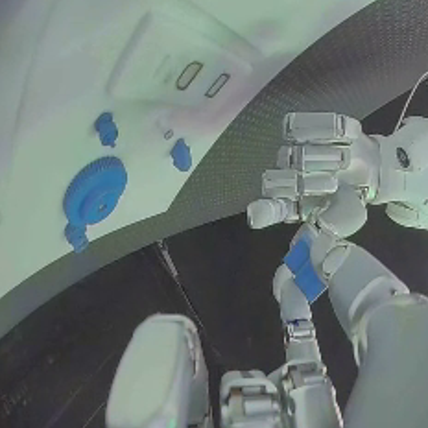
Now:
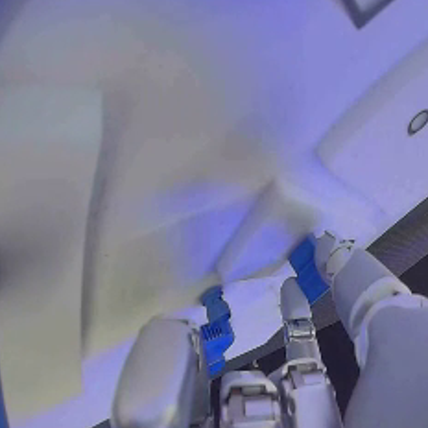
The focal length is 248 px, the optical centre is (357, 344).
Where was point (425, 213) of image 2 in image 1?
[314, 68]
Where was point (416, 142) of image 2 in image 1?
out of view
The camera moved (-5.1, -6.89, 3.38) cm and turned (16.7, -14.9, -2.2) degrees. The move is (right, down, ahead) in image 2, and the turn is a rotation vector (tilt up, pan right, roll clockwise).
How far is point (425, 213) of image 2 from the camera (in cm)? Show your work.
Match in image 1: (314, 68)
Lens distortion: too large to triangulate
Depth by eye ≈ 26.1 cm
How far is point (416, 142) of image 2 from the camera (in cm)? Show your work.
Match in image 1: out of view, so can't triangulate
Depth by eye ≈ 10.6 cm
